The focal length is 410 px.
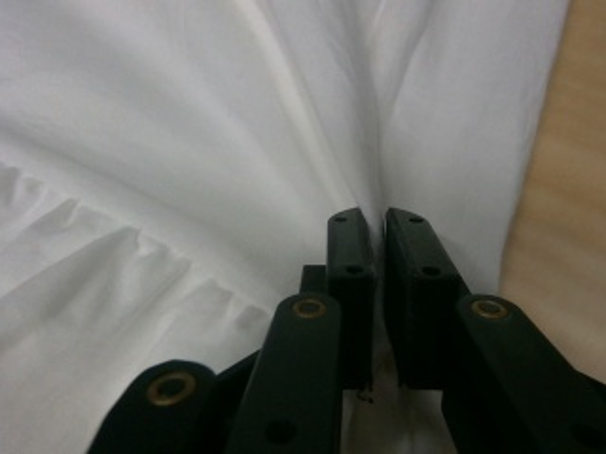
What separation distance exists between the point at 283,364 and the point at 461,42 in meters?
0.153

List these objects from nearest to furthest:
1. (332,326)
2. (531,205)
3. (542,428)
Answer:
1. (542,428)
2. (332,326)
3. (531,205)

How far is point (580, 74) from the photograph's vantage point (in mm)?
136

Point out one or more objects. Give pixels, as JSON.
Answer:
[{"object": "garment", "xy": [167, 142]}]

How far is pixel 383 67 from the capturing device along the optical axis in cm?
16.2

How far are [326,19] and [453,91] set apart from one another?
0.060 metres

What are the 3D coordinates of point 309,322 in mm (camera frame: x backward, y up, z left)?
(-69, -16, -1)

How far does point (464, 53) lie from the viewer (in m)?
0.160

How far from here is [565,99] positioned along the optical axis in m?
0.132

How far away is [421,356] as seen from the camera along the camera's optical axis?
2.98 inches

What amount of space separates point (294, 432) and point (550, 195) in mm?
113

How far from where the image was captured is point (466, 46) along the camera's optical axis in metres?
0.160

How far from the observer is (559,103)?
0.425ft

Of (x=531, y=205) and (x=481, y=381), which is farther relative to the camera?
(x=531, y=205)

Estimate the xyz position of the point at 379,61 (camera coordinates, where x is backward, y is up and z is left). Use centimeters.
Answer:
(-16.2, 6.6, -3.1)

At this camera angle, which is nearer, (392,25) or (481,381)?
(481,381)

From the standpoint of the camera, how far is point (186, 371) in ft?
0.208

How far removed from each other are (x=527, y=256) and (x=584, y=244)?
2.9 centimetres
